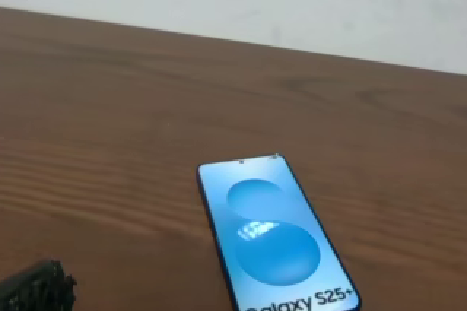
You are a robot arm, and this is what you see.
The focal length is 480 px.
Prompt: From this vantage point, how far off is the phone, in cm? Format: JSON
Response: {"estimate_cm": 29.1}

